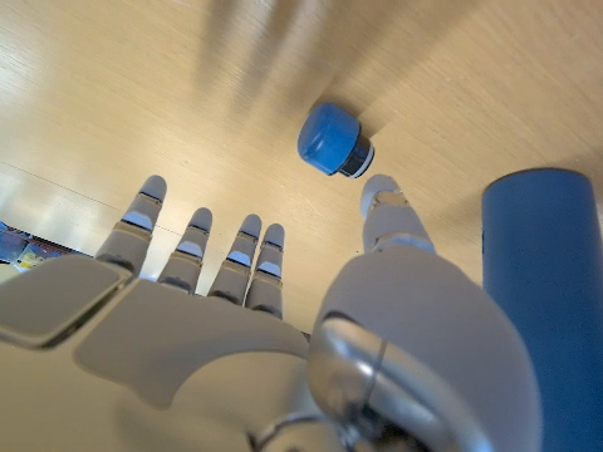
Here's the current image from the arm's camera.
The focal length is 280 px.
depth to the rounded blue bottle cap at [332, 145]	21.1 cm
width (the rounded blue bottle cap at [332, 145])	6.0 cm
